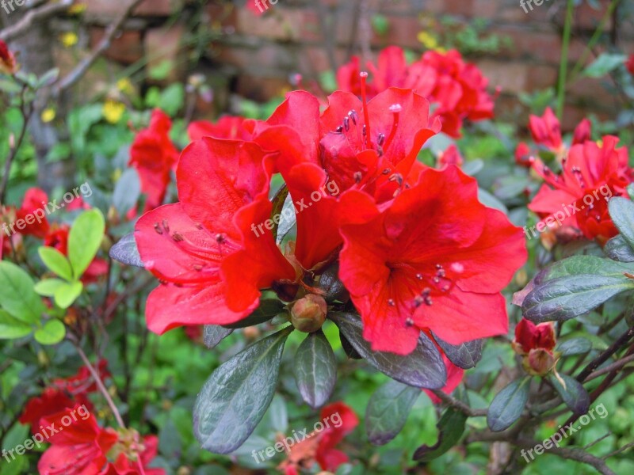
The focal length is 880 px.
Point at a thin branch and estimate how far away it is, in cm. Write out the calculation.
Position in the image: (99, 383)
Endpoints: (73, 337), (124, 427)
Size in pixels = √((124 - 73)² + (427 - 337)²) = 103 px
Actual size ≈ 3.7 cm
Depth = focal length · actual size / size in pixels = 880 · 3.7 / 103 = 31.6 cm
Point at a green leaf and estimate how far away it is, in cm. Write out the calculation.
Position in the image: (238, 394)
Endpoints: (204, 448), (288, 326)
Size in pixels = √((288 - 204)² + (448 - 326)²) = 148 px
Actual size ≈ 4.1 cm
Depth = focal length · actual size / size in pixels = 880 · 4.1 / 148 = 24.4 cm
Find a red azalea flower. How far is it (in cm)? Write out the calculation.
Position in the image: (211, 238)
Endpoints: (189, 324), (236, 142)
Size in pixels = √((236 - 189)² + (324 - 142)²) = 188 px
Actual size ≈ 5.2 cm
Depth = focal length · actual size / size in pixels = 880 · 5.2 / 188 = 24.3 cm
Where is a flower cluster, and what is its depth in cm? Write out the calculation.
Position in the image: (353, 229)
Endpoints: (147, 213), (521, 241)
Size in pixels = √((521 - 147)² + (241 - 213)²) = 375 px
Actual size ≈ 10.1 cm
Depth = focal length · actual size / size in pixels = 880 · 10.1 / 375 = 23.7 cm
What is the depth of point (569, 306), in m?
0.247
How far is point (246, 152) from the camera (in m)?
0.233
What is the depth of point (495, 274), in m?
0.233
